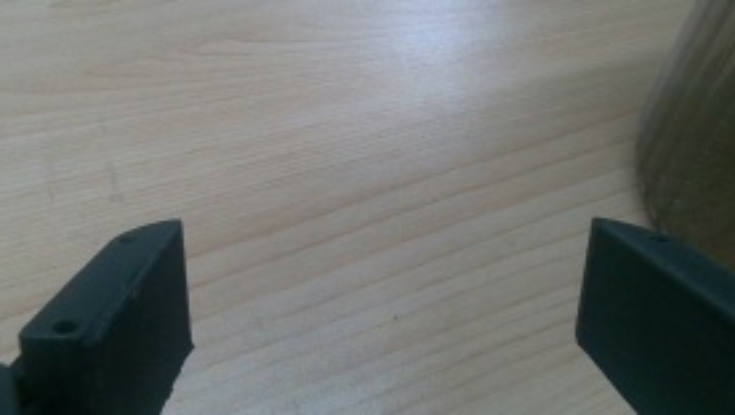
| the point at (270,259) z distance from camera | 18.3 centimetres |
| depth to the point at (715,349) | 7.5 centimetres |
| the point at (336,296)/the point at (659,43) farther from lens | the point at (659,43) |
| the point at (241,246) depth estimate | 18.5 centimetres |
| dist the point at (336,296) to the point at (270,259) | 2.5 centimetres |
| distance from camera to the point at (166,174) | 20.0 centimetres |
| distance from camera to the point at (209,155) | 20.7 centimetres |
